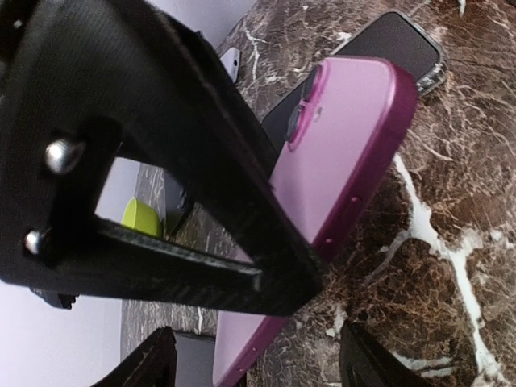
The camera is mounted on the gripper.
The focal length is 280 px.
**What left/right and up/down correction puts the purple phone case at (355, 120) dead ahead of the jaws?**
Move the gripper 0.8 inches right and 3.1 inches up.

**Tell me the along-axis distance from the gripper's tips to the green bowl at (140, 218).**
10.0 inches along the approach axis.

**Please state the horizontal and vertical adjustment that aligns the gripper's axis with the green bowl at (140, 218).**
To center the green bowl at (140, 218) on the tool axis, the gripper moves 6.2 inches left and 3.5 inches down.

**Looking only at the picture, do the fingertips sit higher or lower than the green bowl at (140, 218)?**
In the picture, the fingertips appear lower than the green bowl at (140, 218).

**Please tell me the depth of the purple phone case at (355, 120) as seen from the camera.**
I'd estimate 2.3 inches.

